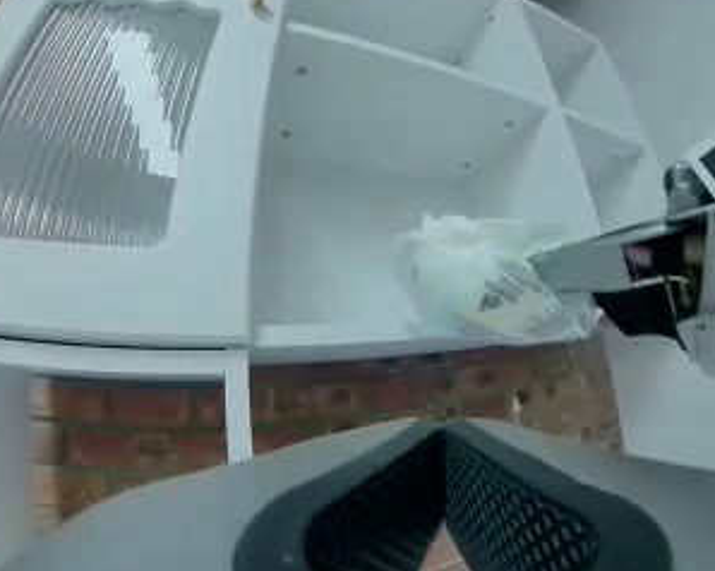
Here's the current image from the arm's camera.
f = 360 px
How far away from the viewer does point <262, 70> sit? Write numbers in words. twenty-nine centimetres
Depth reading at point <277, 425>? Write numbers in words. fifty-four centimetres
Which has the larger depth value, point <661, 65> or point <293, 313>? point <661, 65>
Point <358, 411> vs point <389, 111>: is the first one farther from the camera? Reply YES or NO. YES
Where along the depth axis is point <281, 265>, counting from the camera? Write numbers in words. fifty-three centimetres
